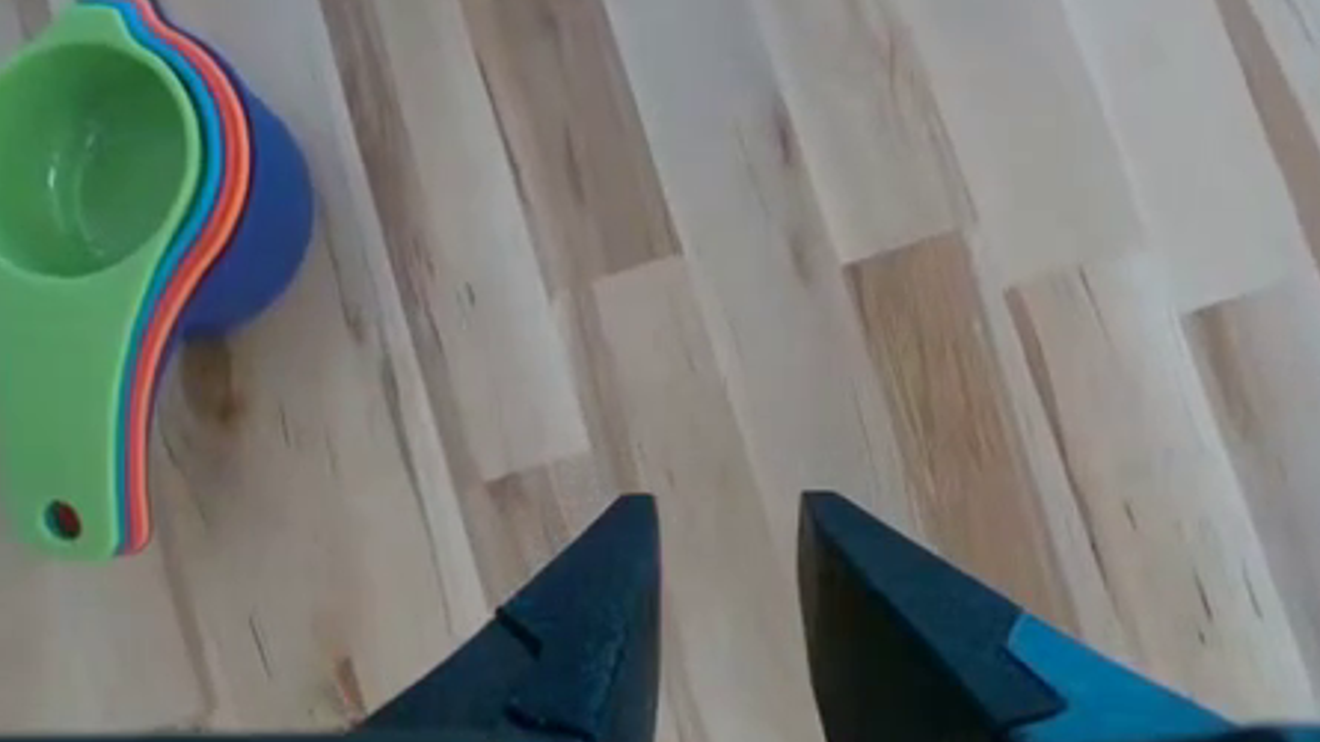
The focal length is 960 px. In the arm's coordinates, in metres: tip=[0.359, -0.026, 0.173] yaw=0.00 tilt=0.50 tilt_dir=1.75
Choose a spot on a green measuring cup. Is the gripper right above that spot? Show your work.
Green measuring cup: at (72, 143)
Where the gripper would land: (740, 511)
Gap right in the picture ≈ -0.181 m
Gap up in the picture ≈ 0.099 m
Picture right, in the arm's axes = (cos(yaw), sin(yaw)) = (cos(0.00), sin(0.00)) = (1.000, 0.000)
Picture up, in the arm's axes = (-sin(yaw), cos(yaw)) = (0.000, 1.000)
Move = gap right * picture right + gap up * picture up = -0.181 * (1.000, 0.000) + 0.099 * (0.000, 1.000) = (-0.181, 0.099) m
Goal = tip + move = (0.359, -0.026) + (-0.181, 0.099) = (0.178, 0.073) m
Distance to move = sqrt((-0.181)^2 + 0.099^2) = 0.206 m
Lined up (within 0.02 m)? 0.206 >= 0.02, so no
